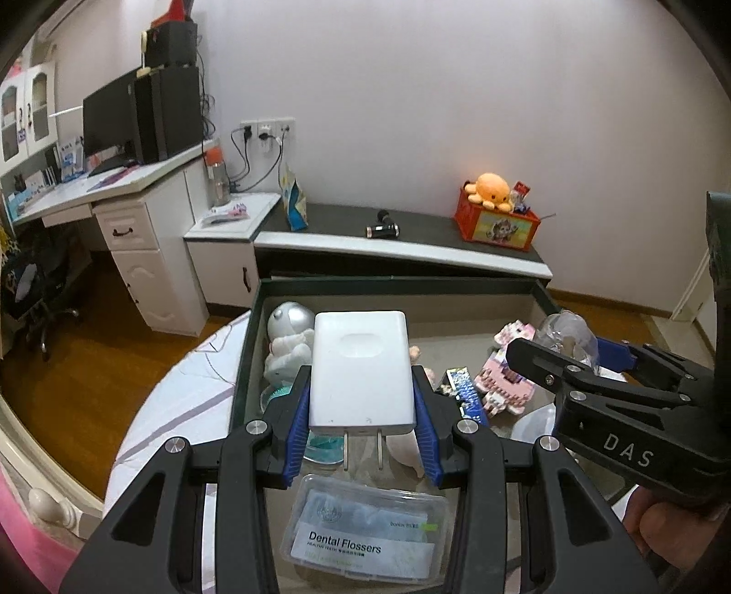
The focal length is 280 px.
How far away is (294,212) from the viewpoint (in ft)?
3.20

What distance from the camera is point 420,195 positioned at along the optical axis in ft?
3.82

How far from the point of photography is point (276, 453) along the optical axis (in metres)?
0.07

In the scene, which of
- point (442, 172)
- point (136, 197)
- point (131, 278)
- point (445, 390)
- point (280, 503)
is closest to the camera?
point (280, 503)

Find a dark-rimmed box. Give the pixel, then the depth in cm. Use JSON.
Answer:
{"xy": [393, 285], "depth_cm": 24.5}

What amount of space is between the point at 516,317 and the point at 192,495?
315mm

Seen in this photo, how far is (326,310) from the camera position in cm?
24.9

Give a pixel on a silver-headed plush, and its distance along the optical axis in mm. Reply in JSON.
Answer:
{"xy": [288, 337], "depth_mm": 191}

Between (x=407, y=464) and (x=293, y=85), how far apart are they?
1.23 metres

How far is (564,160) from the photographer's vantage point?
946 millimetres

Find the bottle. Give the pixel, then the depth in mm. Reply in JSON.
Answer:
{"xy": [566, 334], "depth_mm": 142}

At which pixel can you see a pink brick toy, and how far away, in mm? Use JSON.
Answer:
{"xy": [505, 383], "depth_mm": 197}

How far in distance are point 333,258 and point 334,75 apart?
0.74 meters

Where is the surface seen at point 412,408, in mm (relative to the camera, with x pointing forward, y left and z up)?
(96, -20, -39)

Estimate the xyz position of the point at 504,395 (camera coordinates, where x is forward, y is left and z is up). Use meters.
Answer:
(0.192, -0.115, -0.075)

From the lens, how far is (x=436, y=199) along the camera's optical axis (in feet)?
3.84

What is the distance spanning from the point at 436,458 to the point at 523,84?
1.35 m

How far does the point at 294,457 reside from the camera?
0.235ft

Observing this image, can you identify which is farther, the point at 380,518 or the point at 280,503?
the point at 280,503

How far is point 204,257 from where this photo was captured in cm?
97.5

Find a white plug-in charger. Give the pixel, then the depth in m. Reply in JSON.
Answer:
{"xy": [361, 369], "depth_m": 0.104}

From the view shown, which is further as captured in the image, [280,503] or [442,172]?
[442,172]
